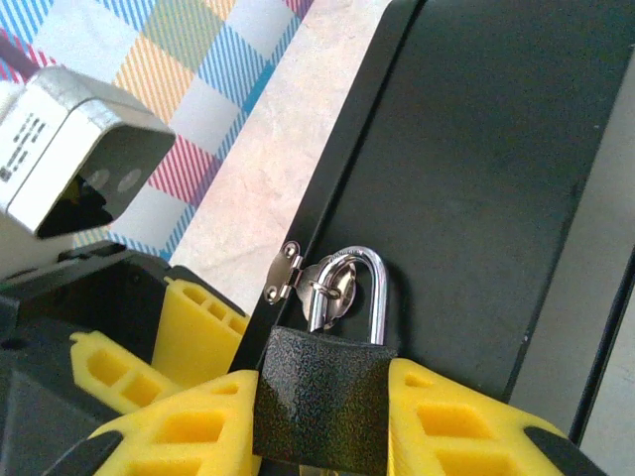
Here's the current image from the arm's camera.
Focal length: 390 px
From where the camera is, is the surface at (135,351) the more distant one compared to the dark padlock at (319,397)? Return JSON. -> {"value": true}
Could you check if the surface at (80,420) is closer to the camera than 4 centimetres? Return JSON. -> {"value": false}
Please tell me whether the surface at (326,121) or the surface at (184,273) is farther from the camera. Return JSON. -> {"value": "surface at (326,121)"}
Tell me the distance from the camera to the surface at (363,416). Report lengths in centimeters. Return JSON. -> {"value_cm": 8.6}
